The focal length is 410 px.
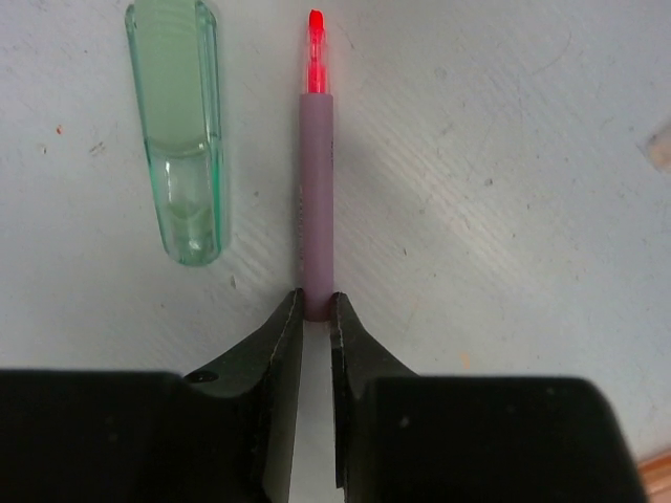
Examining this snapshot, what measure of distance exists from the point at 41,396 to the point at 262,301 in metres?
0.120

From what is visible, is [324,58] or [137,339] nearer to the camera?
[324,58]

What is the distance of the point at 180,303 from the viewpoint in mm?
153

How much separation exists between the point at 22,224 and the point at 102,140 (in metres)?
0.044

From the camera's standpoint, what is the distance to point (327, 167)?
136 millimetres

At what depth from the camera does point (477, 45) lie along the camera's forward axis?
0.444 feet

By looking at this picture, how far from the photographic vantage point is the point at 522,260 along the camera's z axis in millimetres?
150

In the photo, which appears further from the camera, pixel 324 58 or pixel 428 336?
pixel 428 336

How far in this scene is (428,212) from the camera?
14.6 centimetres

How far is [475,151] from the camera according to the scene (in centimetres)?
14.2

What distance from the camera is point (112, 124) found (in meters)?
0.140

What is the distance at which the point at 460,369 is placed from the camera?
0.158 m

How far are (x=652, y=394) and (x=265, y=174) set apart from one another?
17.2cm

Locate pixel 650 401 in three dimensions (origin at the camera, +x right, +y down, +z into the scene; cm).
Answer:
(12.5, 5.7, 16.1)

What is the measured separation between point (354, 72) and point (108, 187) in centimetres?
9.5

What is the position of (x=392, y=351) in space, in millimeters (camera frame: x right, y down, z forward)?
(22, 36, 157)

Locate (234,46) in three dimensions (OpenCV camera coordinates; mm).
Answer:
(-34, -70, 135)

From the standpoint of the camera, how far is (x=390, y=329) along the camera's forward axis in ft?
0.509

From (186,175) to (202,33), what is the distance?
0.044m

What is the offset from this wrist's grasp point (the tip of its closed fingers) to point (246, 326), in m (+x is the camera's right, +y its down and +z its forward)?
(-0.027, 0.009, 0.005)

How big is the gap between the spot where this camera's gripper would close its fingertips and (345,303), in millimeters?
19

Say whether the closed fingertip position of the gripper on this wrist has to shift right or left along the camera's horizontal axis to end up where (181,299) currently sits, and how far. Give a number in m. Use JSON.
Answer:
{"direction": "left", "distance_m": 0.051}

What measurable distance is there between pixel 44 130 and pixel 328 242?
106 millimetres

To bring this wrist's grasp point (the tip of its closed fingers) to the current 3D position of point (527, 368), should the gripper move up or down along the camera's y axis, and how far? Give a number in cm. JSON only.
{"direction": "down", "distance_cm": 2.6}
